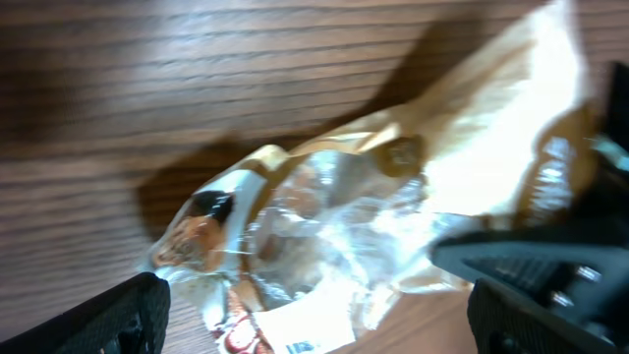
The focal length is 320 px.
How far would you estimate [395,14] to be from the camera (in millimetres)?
147

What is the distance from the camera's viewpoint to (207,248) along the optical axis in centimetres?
11.8

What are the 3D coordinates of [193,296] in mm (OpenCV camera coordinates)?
(-48, 47, 125)

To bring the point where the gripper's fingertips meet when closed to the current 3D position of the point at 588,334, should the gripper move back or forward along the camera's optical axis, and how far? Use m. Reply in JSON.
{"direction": "back", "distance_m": 0.033}

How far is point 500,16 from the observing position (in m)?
0.180

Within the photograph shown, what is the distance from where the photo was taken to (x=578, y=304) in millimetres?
143

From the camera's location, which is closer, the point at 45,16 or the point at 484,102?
the point at 45,16

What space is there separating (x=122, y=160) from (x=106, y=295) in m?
0.059

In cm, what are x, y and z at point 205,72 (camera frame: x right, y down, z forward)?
(-4.1, -3.9, 11.9)

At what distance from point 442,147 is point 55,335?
13.5 cm

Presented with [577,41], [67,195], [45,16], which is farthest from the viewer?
[577,41]

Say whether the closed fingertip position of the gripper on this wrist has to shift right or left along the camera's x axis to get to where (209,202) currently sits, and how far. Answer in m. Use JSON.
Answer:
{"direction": "left", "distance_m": 0.038}

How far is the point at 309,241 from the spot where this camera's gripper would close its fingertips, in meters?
0.038

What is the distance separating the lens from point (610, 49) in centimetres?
25.0

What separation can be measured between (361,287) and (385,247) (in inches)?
0.91

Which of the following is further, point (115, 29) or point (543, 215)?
point (543, 215)

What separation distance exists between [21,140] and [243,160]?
0.231 feet

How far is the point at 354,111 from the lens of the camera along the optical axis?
15.8 centimetres

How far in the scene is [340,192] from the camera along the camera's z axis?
5.31 inches

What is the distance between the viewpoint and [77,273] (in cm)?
12.6

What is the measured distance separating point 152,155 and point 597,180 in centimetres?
19.8

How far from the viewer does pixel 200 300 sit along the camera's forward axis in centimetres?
12.8

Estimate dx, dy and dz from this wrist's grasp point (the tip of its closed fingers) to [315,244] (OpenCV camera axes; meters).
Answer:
(0.001, -0.006, 0.038)

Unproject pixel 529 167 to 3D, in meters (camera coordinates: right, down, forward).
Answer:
(0.098, -0.005, 0.145)

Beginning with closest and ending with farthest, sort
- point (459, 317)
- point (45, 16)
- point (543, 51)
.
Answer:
point (45, 16)
point (543, 51)
point (459, 317)

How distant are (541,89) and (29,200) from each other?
202 mm

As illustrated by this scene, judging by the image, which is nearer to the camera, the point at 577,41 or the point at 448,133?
the point at 448,133
